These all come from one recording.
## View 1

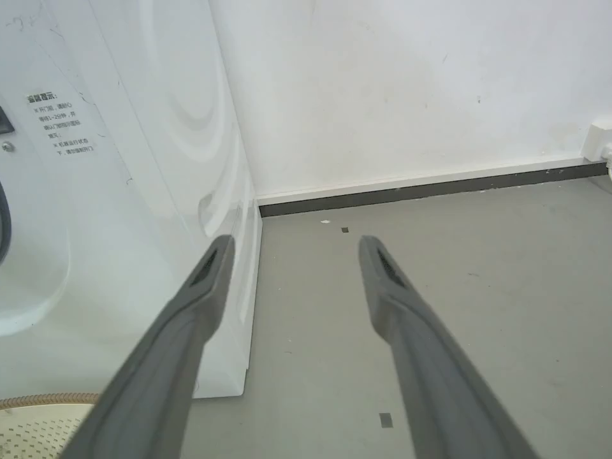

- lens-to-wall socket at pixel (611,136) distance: 77 centimeters
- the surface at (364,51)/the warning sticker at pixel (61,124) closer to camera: the warning sticker at pixel (61,124)
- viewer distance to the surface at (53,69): 19 centimeters
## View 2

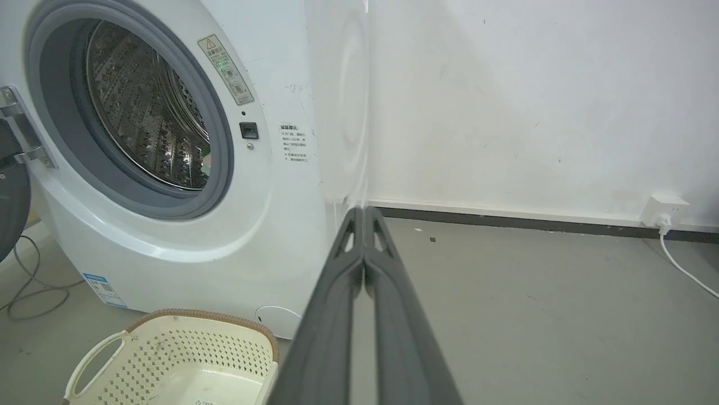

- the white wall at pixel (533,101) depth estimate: 73 centimeters
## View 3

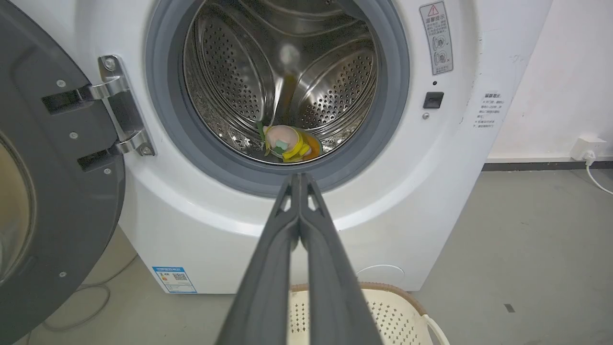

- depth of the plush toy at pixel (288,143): 55 centimeters
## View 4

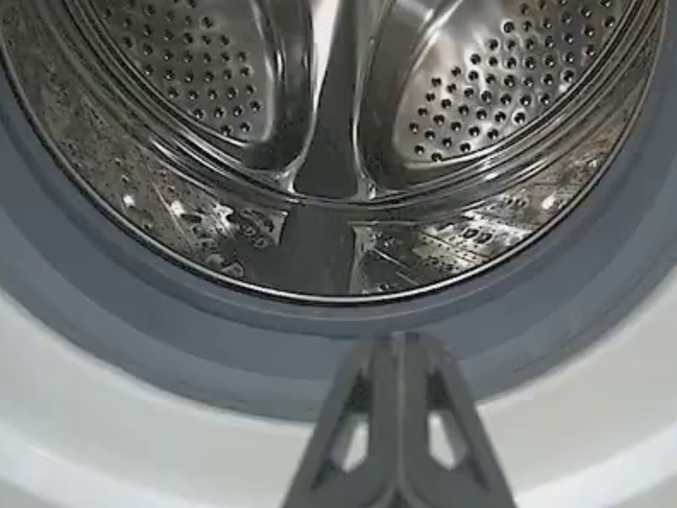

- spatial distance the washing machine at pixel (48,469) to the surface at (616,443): 29 centimeters
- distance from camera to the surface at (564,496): 42 centimeters
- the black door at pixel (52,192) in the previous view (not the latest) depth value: 26 centimeters
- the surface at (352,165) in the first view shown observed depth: 82 centimeters
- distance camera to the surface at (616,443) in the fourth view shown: 41 centimeters
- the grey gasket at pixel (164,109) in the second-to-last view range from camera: 32 centimeters
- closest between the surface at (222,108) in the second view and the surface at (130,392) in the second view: the surface at (222,108) in the second view
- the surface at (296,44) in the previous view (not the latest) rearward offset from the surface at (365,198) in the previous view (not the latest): 19 centimeters
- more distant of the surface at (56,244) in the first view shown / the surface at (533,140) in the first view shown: the surface at (533,140) in the first view shown
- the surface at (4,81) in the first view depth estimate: 19 centimeters
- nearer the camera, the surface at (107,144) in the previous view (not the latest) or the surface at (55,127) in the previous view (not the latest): the surface at (55,127) in the previous view (not the latest)
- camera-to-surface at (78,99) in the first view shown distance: 21 centimeters
